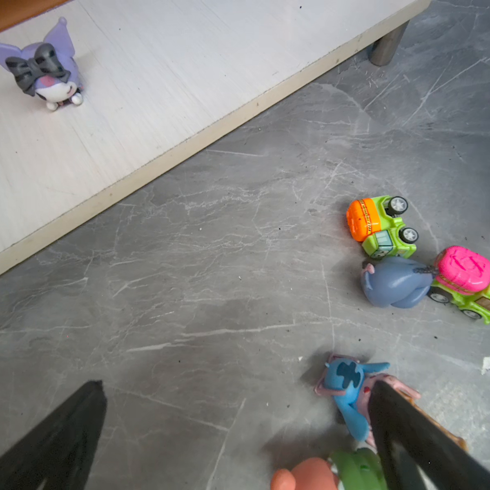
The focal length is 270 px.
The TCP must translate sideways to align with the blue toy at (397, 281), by 4.2 inches to the right.
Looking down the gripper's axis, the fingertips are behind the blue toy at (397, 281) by 3.4 inches.
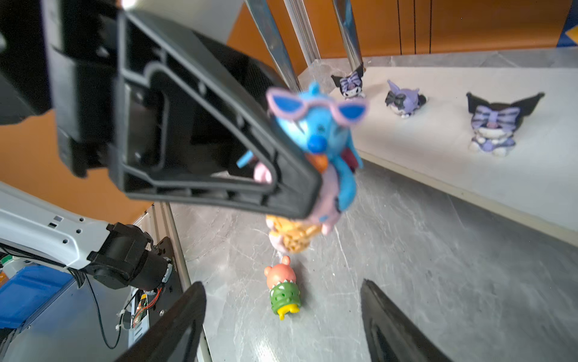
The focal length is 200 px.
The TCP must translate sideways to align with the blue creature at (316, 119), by 0.4 inches to the right.
